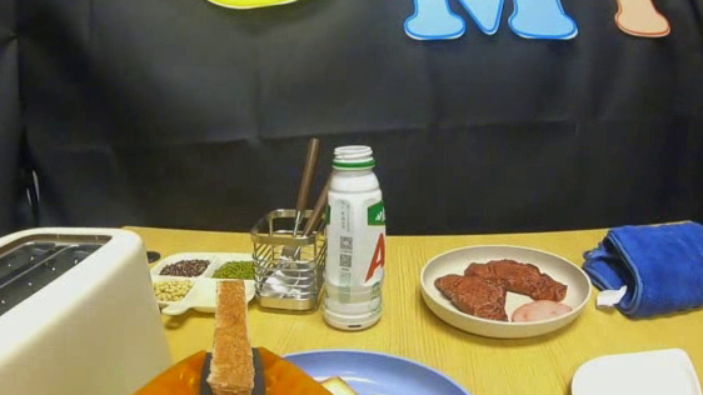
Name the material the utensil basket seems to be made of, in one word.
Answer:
Metal
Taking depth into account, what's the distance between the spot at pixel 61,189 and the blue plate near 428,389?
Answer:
Around 88.4 centimeters.
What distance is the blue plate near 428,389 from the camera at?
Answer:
28.5 centimeters from the camera.
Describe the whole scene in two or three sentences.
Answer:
A light wooden table in front of a black backdrop holds a toaster, a divided dish of beans, a metal basket of utensils, a white bottle and a bowl of what looks like meat. A folded blue cloth lies on the right, and part of a blue plate shows at the bottom. An orange gripper in the foreground holds a slice of bread.
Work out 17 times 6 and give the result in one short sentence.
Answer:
17 times 6 is 102.
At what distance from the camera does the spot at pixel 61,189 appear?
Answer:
75.1 centimeters or so.
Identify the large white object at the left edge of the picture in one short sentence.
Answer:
It is a toaster.
